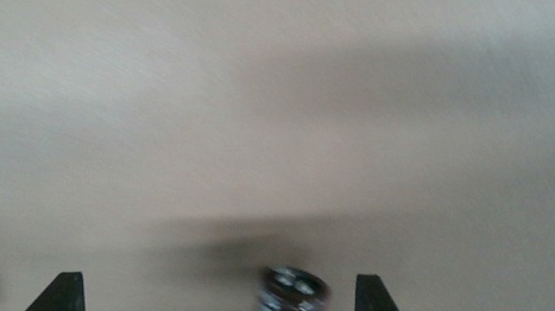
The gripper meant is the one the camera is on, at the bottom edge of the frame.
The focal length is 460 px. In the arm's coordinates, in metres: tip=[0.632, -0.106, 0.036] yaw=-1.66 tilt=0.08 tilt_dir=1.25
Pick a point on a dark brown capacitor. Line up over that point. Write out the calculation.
Dark brown capacitor: at (294, 297)
Where the gripper would land: (233, 255)
Gap right in the picture ~ 0.027 m
Gap up in the picture ~ -0.009 m
Picture right, in the arm's axes = (cos(yaw), sin(yaw)) = (cos(-1.66), sin(-1.66)) = (-0.089, -0.996)
Picture up, in the arm's axes = (-sin(yaw), cos(yaw)) = (0.996, -0.089)
Move = gap right * picture right + gap up * picture up = 0.027 * (-0.089, -0.996) + (-0.009) * (0.996, -0.089) = (-0.011, -0.026) m
New position = tip + move = (0.632, -0.106) + (-0.011, -0.026) = (0.621, -0.132) m
Length of the move = sqrt((-0.011)**2 + (-0.026)**2) = 0.028 m
Lined up to begin with (within 0.02 m)? 0.028 >= 0.02, so no
